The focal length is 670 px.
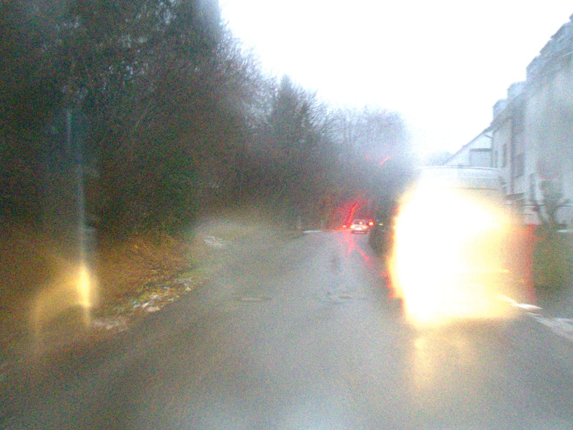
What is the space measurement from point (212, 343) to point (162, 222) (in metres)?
13.3

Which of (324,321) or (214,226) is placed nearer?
(324,321)

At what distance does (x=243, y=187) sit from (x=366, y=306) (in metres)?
24.4

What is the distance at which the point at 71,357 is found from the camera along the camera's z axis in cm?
745

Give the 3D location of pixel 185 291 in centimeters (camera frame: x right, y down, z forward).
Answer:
(-203, 146, 1353)

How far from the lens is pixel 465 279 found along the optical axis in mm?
12642

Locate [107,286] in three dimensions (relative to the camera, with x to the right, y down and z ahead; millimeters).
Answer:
(-3933, 1496, 14943)

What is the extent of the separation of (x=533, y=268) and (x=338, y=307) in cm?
510

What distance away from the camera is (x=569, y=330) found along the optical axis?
9216 millimetres

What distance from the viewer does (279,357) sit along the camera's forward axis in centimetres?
748

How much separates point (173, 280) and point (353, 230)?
53739 millimetres

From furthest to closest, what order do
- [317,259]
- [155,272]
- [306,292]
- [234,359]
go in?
[317,259]
[155,272]
[306,292]
[234,359]

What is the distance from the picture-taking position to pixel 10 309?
34.8 feet

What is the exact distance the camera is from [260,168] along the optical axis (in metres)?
39.2

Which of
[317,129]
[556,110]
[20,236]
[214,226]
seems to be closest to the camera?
[20,236]

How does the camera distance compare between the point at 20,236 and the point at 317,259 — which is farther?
the point at 317,259

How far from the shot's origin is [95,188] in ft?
48.4

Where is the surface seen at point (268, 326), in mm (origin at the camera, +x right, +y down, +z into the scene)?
(-250, 1514, 9565)

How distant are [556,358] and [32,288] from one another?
28.6 feet

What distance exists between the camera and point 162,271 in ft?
60.7

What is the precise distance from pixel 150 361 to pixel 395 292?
7020 millimetres

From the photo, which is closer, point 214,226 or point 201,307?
point 201,307

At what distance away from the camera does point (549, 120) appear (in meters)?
33.2
